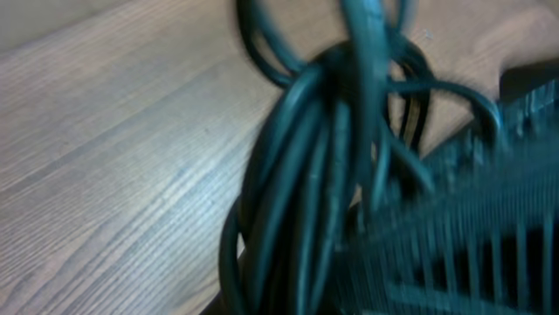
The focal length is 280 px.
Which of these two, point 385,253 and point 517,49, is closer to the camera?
point 385,253

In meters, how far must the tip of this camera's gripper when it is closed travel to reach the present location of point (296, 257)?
0.025

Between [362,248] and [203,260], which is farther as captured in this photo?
[203,260]

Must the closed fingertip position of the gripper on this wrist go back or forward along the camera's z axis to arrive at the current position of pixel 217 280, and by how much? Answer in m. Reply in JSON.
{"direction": "forward", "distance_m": 0.215}

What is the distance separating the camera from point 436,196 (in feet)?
0.203

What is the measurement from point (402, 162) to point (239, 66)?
0.367m

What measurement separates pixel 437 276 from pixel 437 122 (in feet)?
1.427

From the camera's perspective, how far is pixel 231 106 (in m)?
0.382

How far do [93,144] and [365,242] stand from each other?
36.2cm

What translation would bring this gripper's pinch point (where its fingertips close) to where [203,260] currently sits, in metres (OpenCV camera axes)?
(-0.085, 0.080, 0.219)

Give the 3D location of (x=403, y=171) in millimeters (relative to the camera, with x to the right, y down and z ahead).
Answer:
(32, 3, 73)

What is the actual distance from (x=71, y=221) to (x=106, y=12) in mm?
288

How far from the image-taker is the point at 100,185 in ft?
1.051

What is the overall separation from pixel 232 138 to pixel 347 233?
1.015 feet

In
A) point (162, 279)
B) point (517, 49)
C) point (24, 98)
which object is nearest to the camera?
point (162, 279)

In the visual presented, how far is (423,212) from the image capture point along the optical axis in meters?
0.061

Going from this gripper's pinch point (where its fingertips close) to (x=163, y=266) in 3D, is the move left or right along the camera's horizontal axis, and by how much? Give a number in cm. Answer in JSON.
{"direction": "left", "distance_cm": 12.5}

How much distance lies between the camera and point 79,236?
300 millimetres

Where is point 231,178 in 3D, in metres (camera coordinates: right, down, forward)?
(-0.061, 0.026, 0.350)

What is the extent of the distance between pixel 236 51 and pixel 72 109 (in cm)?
22.3

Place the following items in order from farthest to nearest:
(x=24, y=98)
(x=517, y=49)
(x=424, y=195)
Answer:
(x=517, y=49) → (x=24, y=98) → (x=424, y=195)

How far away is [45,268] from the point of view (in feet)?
0.937

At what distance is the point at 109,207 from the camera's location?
0.315 m

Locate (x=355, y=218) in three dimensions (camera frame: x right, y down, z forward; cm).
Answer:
(1.9, 1.5, 7.2)

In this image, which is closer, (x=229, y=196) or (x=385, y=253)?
(x=385, y=253)

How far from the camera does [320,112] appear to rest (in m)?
0.078

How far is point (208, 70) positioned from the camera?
0.394m
